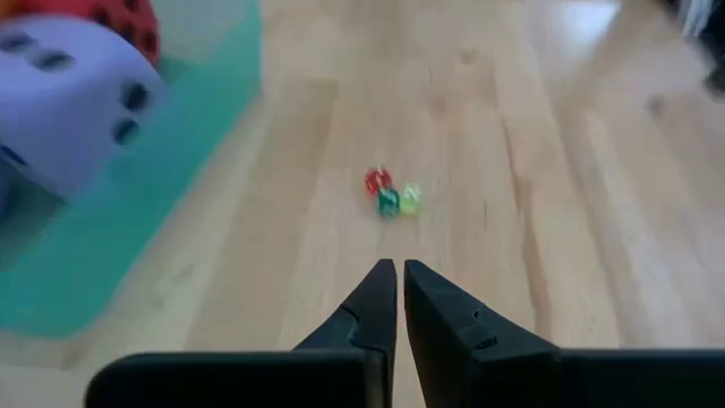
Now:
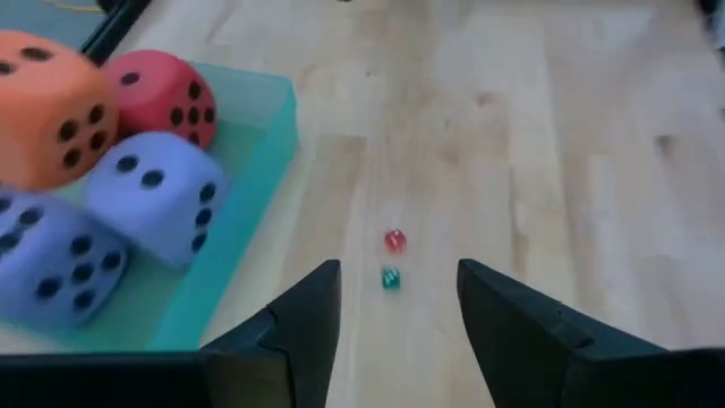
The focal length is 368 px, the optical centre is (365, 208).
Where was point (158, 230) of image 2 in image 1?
[53, 131]
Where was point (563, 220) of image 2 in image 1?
[567, 170]
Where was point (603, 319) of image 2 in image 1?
[627, 271]
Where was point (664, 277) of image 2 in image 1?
[683, 228]
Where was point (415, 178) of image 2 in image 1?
[398, 124]
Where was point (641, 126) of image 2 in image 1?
[629, 90]
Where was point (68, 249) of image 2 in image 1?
out of view
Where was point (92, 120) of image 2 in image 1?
out of view
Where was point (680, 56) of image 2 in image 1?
[652, 37]
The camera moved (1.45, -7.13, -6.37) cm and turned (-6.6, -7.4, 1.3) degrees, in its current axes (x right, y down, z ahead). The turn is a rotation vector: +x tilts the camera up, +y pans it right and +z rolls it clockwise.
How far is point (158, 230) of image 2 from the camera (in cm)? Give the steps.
In image 1: (53, 131)
Lens distortion: small
Corrected for the turn = (53, 131) rotated by (6.6, 7.4, -1.3) degrees = (118, 101)
Shift in y = 101 - 230 = -129 px
Pixels from centre = 101 - 208 = -107 px
Depth = (focal length · move down - pixels from centre · move ahead) / shift = (368 · (-7.13) - (-107) · (-6.37)) / (-129) = (-2623.84 - 681.59) / (-129) = -3305.43 / (-129) = 25.6 cm
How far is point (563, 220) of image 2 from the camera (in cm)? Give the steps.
In image 1: (567, 170)
Lens distortion: small
Corrected for the turn = (567, 170) rotated by (6.6, 7.4, -1.3) degrees = (638, 115)
Shift in y = 115 - 220 = -105 px
Pixels from centre = 115 - 208 = -93 px
Depth = (focal length · move down - pixels from centre · move ahead) / shift = (368 · (-7.13) - (-93) · (-6.37)) / (-105) = (-2623.84 - 592.41) / (-105) = -3216.25 / (-105) = 30.6 cm
